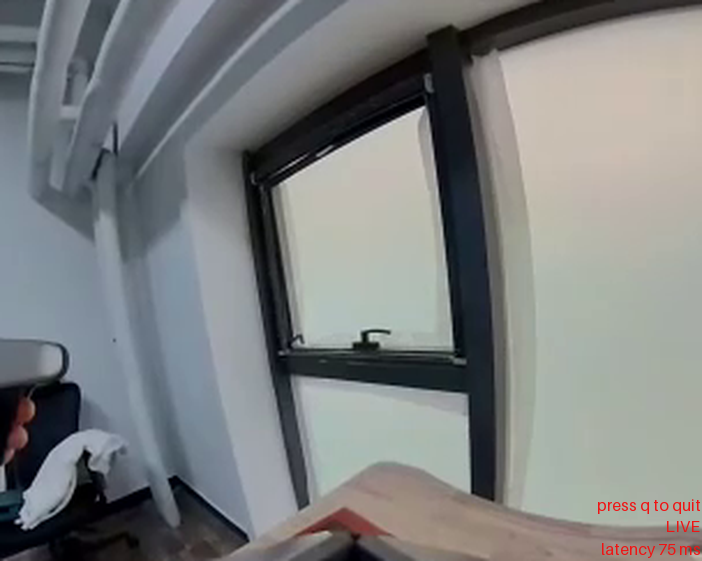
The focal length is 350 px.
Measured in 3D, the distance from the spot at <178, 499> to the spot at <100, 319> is 123.4cm.
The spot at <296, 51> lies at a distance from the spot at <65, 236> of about 178.4cm.
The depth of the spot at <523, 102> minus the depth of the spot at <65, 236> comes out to -97.2cm.
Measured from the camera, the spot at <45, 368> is 17.5cm away.
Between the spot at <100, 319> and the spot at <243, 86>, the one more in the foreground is the spot at <243, 86>.
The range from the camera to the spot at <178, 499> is 179.5cm.
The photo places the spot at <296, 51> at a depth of 87.3cm.
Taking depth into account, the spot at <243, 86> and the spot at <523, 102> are 75.3cm apart.
